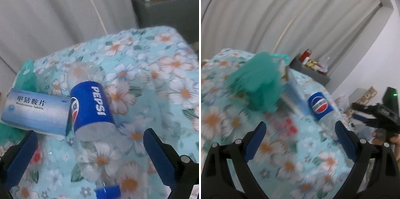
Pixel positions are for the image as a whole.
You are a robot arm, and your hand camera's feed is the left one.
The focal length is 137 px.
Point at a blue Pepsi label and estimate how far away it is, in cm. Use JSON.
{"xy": [90, 107], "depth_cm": 18.6}
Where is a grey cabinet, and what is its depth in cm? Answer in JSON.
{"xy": [172, 12], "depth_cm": 63.5}
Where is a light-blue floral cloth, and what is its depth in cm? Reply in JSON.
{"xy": [175, 84], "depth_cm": 21.4}
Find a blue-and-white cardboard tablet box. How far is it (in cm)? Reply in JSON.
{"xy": [35, 113], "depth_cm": 23.4}
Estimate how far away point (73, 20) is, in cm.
97.5
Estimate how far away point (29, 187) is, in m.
0.200
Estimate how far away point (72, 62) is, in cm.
37.7
